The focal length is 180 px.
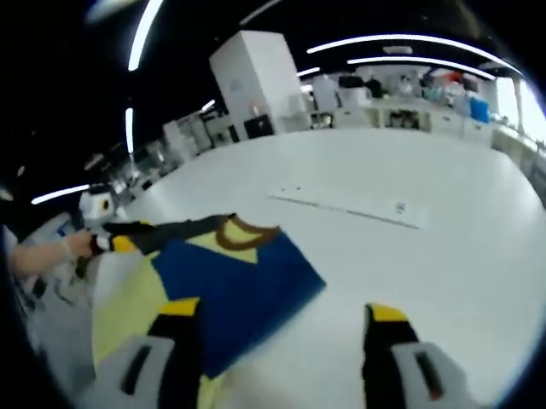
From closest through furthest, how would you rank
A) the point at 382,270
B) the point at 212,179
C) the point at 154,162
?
the point at 382,270 < the point at 212,179 < the point at 154,162

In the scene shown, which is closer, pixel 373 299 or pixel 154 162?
pixel 373 299

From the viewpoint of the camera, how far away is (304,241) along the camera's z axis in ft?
0.807

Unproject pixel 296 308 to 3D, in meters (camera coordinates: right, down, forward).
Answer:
(0.015, 0.087, 0.162)

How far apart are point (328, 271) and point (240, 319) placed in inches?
4.40

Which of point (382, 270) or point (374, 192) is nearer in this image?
point (382, 270)

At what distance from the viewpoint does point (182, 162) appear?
5032mm

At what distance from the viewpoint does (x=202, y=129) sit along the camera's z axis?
17.135ft

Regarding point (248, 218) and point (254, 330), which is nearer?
point (254, 330)

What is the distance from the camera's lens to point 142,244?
40.6cm

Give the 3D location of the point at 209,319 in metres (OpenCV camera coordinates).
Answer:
(-0.082, 0.113, 0.172)

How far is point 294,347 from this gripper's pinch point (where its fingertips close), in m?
0.062

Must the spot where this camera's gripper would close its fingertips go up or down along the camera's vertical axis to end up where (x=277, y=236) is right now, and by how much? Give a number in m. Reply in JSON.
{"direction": "up", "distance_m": 0.033}

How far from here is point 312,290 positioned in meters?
0.174

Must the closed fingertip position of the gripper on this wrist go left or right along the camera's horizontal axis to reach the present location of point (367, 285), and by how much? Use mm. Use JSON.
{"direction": "right", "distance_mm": 79}

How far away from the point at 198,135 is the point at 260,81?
418.2 cm

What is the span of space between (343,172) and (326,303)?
30.5 centimetres

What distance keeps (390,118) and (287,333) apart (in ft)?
15.786

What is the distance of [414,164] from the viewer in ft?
1.065

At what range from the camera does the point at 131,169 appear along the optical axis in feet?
13.101

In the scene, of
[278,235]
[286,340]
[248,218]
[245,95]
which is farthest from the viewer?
[245,95]

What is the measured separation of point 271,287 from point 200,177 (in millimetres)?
739

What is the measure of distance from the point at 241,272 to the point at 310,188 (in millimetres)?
220

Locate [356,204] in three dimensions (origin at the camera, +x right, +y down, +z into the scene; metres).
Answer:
(0.123, -0.026, 0.273)

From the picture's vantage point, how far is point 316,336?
13.9cm

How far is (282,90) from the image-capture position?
2325 mm

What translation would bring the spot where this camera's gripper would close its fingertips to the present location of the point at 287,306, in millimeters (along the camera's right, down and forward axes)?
(-4, 31, 39)
